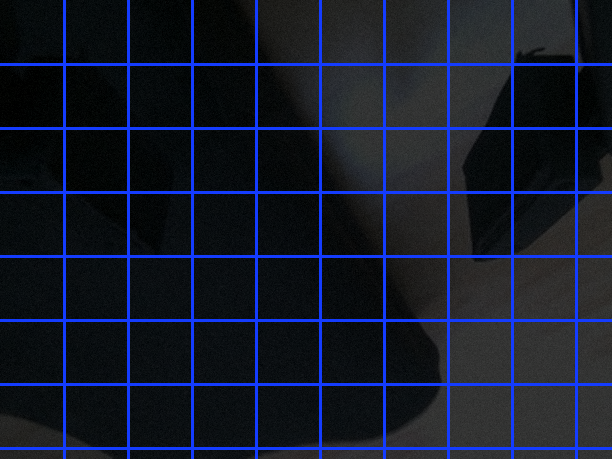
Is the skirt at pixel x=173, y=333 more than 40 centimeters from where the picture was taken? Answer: nope
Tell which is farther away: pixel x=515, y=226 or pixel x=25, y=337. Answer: pixel x=25, y=337
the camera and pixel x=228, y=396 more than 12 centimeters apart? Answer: yep
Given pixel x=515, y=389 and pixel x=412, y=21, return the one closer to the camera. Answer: pixel x=412, y=21
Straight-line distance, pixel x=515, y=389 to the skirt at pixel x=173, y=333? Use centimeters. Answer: ~18.7 centimeters
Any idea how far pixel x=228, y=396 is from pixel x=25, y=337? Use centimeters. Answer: ~11.0 centimeters
